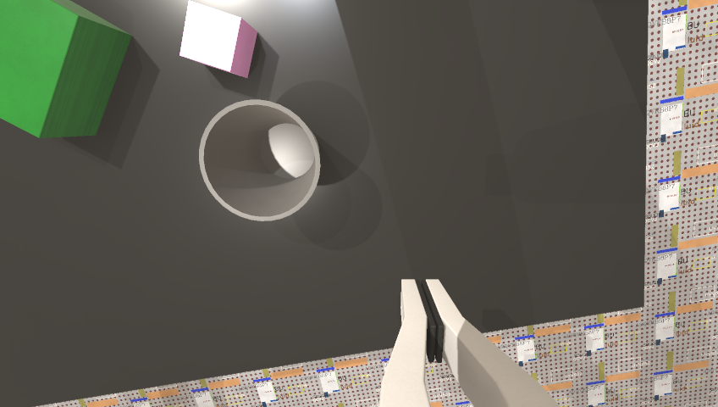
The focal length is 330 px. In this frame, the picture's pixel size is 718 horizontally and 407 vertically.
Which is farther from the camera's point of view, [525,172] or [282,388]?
[282,388]

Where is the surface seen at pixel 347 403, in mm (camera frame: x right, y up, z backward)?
(-45, -792, -1305)

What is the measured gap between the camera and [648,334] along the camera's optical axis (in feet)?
4.00

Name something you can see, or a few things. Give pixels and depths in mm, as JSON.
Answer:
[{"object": "block", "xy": [57, 66], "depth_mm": 223}, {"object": "cup", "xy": [259, 160], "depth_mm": 280}, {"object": "cube", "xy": [218, 39], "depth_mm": 232}]

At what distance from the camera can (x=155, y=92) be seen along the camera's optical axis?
277 mm

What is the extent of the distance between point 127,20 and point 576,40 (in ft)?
1.18

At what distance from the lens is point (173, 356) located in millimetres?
340

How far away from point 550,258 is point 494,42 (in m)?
0.20

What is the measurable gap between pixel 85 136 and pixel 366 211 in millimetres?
254

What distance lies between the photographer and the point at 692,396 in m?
1.28

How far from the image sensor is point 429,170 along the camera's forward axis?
29.1 centimetres

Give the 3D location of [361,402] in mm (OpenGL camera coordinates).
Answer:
(12, -787, -1304)

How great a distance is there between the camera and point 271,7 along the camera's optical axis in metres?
0.26

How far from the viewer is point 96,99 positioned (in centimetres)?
26.6

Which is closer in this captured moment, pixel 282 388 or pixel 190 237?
pixel 190 237

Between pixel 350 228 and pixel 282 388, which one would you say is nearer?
pixel 350 228

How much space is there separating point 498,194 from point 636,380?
4.989 feet

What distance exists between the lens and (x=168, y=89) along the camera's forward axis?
0.28m
